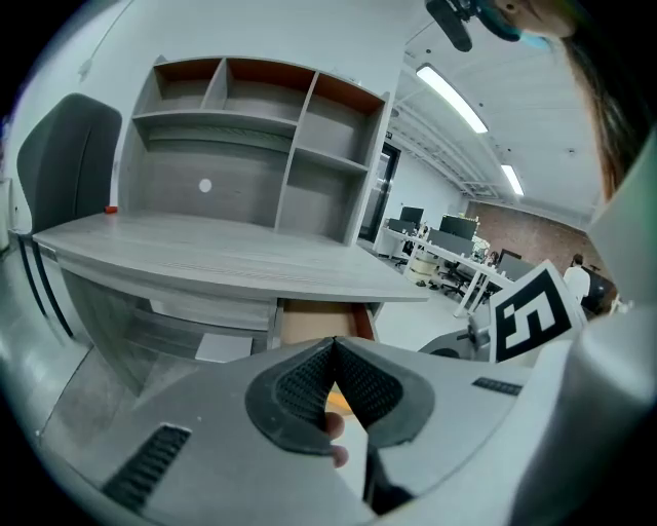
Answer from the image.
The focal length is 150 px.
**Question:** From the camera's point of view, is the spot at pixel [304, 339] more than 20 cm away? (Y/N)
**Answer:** Y.

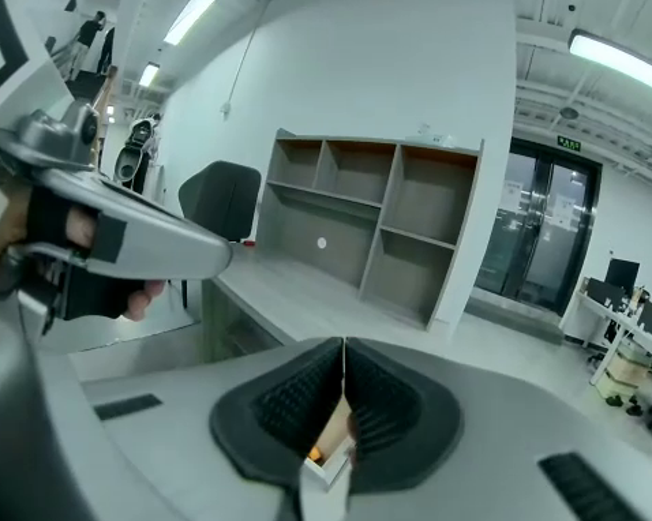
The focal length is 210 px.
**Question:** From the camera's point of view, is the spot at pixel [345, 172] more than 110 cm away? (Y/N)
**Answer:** N.

